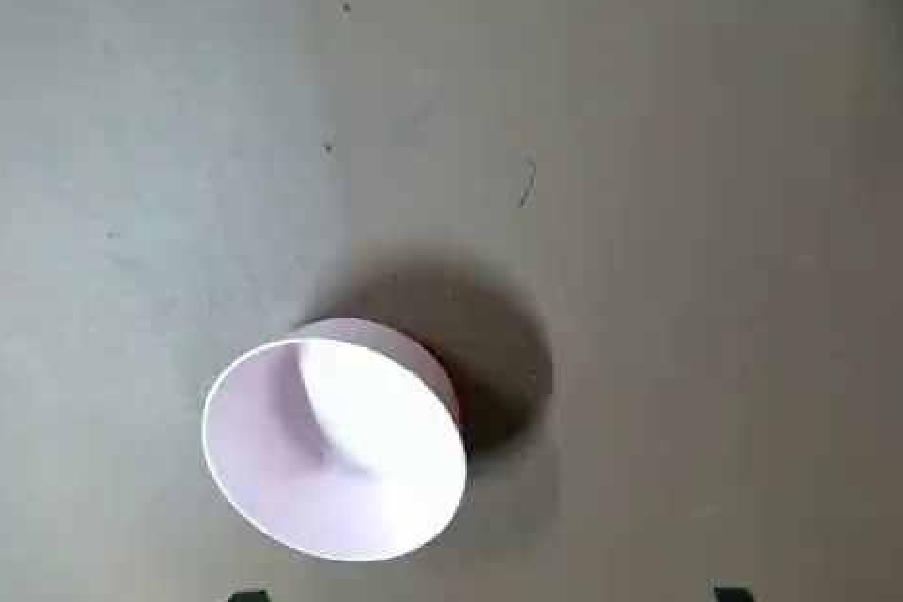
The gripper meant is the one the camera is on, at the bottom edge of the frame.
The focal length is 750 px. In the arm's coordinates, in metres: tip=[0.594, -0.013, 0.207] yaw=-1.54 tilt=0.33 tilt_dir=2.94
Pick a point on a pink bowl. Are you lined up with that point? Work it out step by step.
Pink bowl: pixel (334, 440)
Where the gripper would land: (555, 264)
Error right in the image ≈ -0.118 m
Error up in the image ≈ -0.102 m
Image right, in the arm's axes = (cos(yaw), sin(yaw)) = (cos(-1.54), sin(-1.54)) = (0.031, -1.000)
Image up, in the arm's axes = (-sin(yaw), cos(yaw)) = (1.000, 0.031)
Move = error right · image right + error up · image up = -0.118 · (0.031, -1.000) + (-0.102) · (1.000, 0.031) = (-0.106, 0.115) m
Goal = tip + move = (0.594, -0.013) + (-0.106, 0.115) = (0.488, 0.102) m
Distance to move = √((-0.106)² + 0.115²) = 0.156 m
Lined up (within 0.02 m)? 0.156 ≥ 0.02, so no
